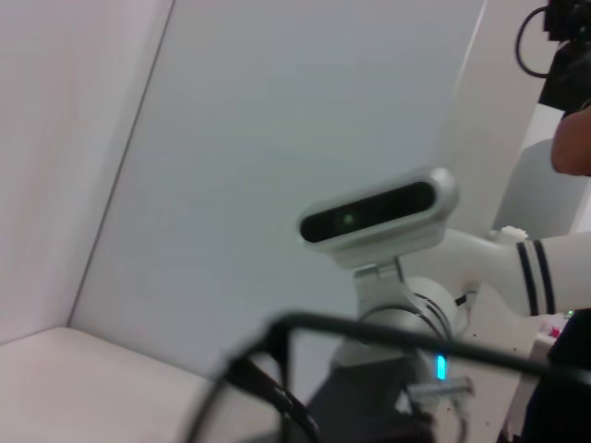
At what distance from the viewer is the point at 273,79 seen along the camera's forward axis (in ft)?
2.42

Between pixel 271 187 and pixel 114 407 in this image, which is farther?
pixel 271 187

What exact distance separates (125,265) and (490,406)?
137.9 centimetres

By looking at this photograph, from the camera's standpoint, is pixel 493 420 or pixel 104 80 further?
pixel 493 420

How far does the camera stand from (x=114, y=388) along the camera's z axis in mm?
630

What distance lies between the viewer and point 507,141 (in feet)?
5.54

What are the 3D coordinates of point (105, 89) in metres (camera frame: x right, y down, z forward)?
(-0.214, -0.158, 0.659)

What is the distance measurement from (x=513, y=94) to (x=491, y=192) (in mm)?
294

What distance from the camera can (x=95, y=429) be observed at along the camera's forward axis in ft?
1.74

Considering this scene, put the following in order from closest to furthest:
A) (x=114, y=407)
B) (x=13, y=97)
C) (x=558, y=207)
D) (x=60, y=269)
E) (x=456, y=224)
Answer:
(x=13, y=97)
(x=114, y=407)
(x=60, y=269)
(x=456, y=224)
(x=558, y=207)

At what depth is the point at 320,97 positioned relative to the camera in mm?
730

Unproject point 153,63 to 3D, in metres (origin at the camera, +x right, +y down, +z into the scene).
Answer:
(-0.180, -0.215, 0.753)

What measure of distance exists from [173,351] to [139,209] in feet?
0.64

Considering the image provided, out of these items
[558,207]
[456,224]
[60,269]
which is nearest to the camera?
[60,269]

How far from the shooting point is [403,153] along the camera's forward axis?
723mm

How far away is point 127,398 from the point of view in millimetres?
618

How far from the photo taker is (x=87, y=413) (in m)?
0.55

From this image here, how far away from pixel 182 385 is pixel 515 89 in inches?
54.84

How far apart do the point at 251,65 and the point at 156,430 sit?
0.46 metres

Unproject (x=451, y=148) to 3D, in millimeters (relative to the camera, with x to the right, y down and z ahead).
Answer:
(482, -227, 1683)

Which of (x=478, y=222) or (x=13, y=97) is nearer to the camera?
(x=13, y=97)

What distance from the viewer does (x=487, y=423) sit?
173.1 centimetres

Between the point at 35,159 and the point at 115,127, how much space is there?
0.16 meters
